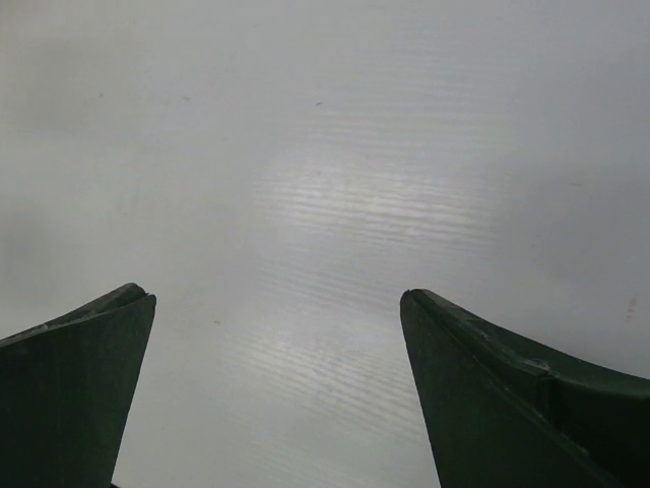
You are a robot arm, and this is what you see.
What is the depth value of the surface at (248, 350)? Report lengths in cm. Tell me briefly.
From the viewpoint of this photo, the surface at (248, 350) is 29.5 centimeters away.
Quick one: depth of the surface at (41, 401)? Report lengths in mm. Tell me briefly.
Relative to the camera, the surface at (41, 401) sits at a depth of 78 millimeters.
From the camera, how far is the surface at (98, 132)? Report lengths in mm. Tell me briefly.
From the lens, the surface at (98, 132) is about 350 millimeters away.
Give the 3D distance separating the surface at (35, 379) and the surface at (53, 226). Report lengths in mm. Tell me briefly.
The 3D distance between the surface at (35, 379) and the surface at (53, 226) comes to 340 millimeters.
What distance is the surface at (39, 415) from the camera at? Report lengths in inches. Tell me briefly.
The surface at (39, 415) sits 3.1 inches from the camera.
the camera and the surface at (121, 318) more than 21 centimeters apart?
No
